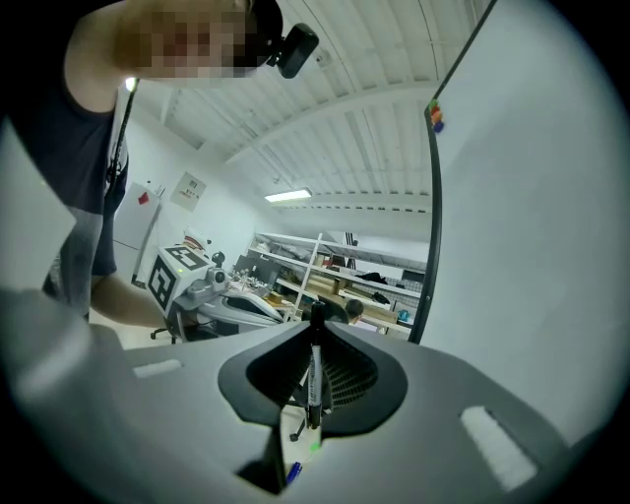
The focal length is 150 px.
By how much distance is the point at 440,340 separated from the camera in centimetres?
11.7

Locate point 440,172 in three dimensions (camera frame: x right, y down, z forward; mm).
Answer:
(205, -128, 189)

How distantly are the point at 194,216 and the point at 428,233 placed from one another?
4.003 meters

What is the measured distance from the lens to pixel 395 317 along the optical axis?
149.6 cm

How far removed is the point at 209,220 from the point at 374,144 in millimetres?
2876

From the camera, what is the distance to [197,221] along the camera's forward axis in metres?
2.168

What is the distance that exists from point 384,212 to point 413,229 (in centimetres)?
62.4

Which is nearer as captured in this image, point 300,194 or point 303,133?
point 303,133

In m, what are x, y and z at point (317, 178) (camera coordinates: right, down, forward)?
(-0.004, -1.224, 2.422)

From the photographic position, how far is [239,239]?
2.961m

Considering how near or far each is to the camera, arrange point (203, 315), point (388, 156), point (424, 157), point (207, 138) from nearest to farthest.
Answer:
point (203, 315) < point (424, 157) < point (388, 156) < point (207, 138)

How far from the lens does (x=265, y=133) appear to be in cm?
161.6

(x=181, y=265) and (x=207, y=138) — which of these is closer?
(x=181, y=265)

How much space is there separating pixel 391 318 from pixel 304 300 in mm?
1384

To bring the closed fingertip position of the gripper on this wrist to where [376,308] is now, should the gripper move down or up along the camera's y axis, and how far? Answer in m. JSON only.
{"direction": "down", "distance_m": 0.642}

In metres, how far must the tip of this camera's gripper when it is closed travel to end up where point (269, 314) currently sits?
0.095

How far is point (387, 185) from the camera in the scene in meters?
1.992

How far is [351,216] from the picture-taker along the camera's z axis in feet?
9.546

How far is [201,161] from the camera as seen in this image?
2.000 metres

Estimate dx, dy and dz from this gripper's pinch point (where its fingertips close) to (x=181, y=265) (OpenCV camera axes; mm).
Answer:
(-161, -33, 38)

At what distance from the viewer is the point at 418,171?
1.517 m

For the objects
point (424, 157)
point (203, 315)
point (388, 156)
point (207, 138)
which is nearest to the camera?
point (203, 315)

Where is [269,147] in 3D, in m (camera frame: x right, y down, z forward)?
(-0.754, -1.589, 1.978)

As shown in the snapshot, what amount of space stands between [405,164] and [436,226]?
6.244 ft

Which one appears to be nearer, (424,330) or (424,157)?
(424,330)

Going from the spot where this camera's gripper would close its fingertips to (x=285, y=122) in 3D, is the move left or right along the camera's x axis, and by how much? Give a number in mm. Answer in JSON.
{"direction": "left", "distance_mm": 359}

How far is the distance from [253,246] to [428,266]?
3469 millimetres
